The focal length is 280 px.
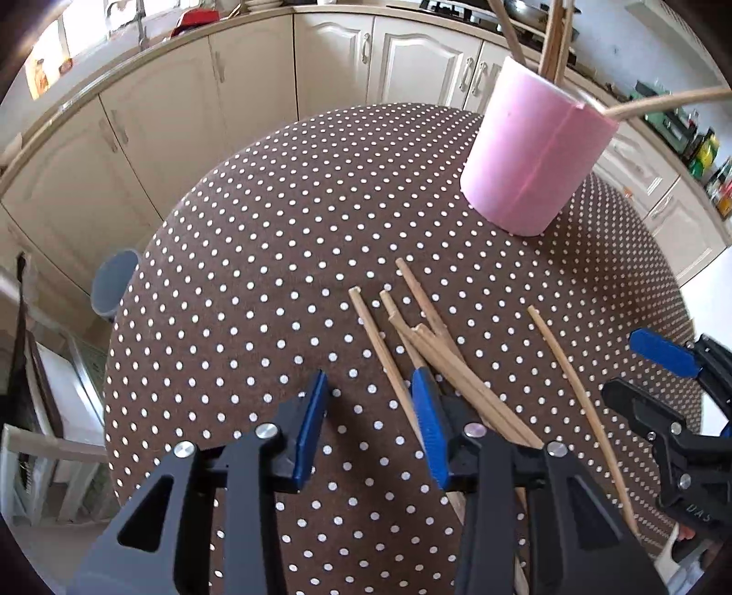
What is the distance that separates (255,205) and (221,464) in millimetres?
174

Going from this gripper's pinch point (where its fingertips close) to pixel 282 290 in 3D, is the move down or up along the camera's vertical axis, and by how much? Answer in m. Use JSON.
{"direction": "up", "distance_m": 0.043}

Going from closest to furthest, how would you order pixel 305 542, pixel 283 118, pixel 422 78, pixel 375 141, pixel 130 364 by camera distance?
pixel 305 542, pixel 130 364, pixel 375 141, pixel 422 78, pixel 283 118

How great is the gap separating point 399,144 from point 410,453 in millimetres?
249

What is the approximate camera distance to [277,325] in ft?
0.49

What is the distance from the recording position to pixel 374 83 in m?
0.93

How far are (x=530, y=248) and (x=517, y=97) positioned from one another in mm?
115

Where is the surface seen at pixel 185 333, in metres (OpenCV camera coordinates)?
(-0.109, 0.017, 0.141)

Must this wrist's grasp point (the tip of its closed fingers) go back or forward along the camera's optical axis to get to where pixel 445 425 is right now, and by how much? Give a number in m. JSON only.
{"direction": "back", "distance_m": 0.051}

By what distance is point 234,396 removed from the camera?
0.13m

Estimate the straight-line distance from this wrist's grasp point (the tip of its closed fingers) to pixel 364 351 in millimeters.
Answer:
20

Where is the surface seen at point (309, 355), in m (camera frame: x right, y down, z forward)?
(-0.031, 0.026, 0.143)

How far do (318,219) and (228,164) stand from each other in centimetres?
11.6

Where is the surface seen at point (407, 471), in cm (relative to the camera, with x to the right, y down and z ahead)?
(1.9, 8.2, 12.0)

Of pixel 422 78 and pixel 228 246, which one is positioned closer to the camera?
pixel 228 246

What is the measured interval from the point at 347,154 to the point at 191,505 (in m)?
0.25

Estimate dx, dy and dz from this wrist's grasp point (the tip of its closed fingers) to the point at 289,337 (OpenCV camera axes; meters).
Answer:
(-0.042, -0.017, 0.016)

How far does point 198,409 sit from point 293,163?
0.20 metres

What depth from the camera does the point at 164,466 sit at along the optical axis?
60 millimetres

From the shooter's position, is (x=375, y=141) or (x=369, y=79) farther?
(x=369, y=79)

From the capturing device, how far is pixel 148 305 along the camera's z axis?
0.15 metres

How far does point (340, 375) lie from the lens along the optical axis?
14.0 centimetres

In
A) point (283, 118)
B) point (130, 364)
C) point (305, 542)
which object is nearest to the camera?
point (305, 542)

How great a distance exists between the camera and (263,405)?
129mm

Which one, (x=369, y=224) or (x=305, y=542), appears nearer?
(x=305, y=542)

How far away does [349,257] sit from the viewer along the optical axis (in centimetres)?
17.3

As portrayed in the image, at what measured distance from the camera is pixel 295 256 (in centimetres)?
17.0
